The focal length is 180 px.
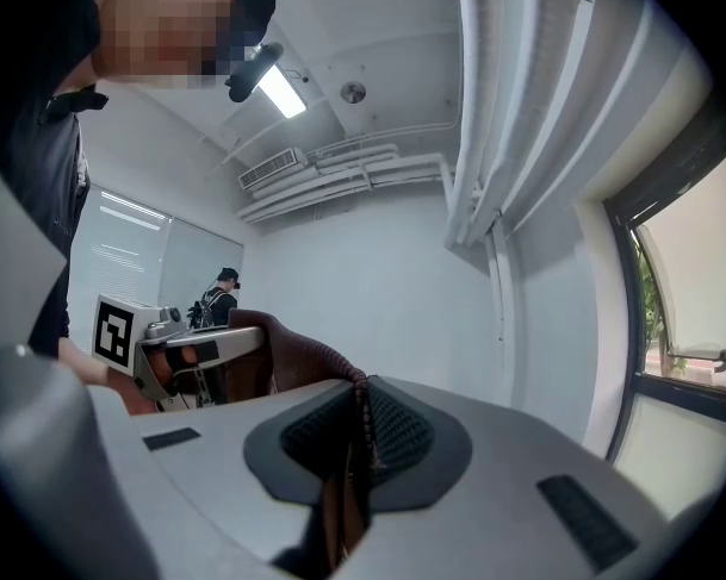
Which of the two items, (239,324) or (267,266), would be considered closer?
(239,324)

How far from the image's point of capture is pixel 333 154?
72.49 inches

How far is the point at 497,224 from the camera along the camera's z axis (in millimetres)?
1164

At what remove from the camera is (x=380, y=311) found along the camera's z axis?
1.877m

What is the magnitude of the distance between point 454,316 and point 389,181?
5.093ft

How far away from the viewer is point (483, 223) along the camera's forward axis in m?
1.176

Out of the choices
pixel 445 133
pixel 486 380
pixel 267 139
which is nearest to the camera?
pixel 486 380

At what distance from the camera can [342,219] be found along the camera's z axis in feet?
7.307

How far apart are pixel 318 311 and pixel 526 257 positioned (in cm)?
209.4

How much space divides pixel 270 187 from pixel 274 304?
1.533m

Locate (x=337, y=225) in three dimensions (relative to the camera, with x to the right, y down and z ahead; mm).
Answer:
(-320, -827, 2237)

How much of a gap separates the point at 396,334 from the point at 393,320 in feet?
0.445

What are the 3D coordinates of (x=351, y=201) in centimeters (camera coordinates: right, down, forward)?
(-15.6, -116.3, 224.2)

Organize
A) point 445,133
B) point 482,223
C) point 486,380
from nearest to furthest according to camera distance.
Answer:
1. point 482,223
2. point 486,380
3. point 445,133

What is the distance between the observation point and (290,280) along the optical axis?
7.607ft

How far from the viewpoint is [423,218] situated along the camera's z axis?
1.901 meters

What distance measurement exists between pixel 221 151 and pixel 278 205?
4.086 feet

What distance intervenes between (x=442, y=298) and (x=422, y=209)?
1.042m

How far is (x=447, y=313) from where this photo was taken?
5.466ft

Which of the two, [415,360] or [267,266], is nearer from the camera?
[415,360]

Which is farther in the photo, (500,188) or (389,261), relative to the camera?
(389,261)

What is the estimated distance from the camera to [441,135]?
162.6cm

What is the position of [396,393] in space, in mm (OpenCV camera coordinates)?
(17, 52, 83)
